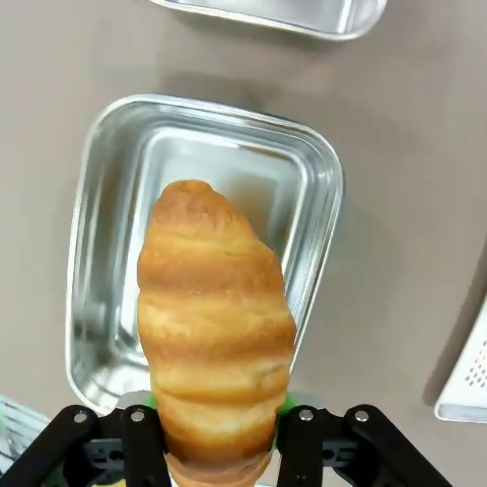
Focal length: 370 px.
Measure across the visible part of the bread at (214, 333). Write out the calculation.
Actual size ≈ 4.7 cm
Edge pixels: (138, 333), (295, 333)
Size in pixels = 295 − 138 = 157 px
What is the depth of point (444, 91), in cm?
18.7
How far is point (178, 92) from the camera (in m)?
0.21
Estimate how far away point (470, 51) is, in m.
0.18
